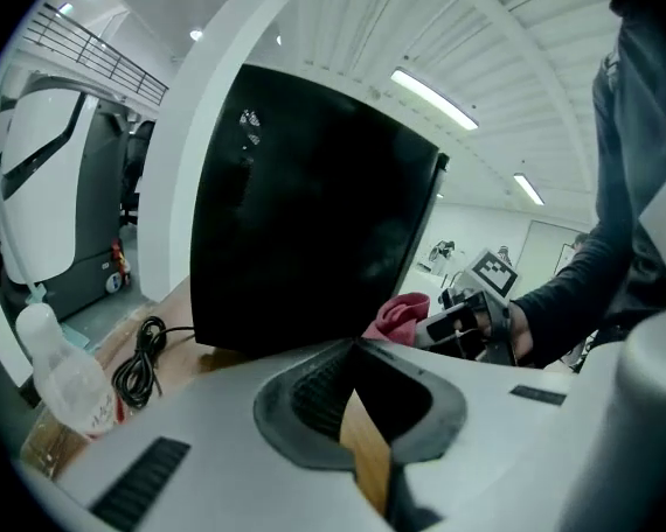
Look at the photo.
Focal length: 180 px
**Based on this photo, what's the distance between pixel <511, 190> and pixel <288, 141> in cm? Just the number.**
503.1

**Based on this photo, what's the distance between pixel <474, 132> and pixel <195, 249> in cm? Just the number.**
345.2

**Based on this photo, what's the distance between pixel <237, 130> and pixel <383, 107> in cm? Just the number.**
300.9

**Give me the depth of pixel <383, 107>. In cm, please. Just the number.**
200.7

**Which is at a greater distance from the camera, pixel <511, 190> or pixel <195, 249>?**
pixel <511, 190>

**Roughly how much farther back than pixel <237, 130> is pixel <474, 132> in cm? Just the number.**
155.9

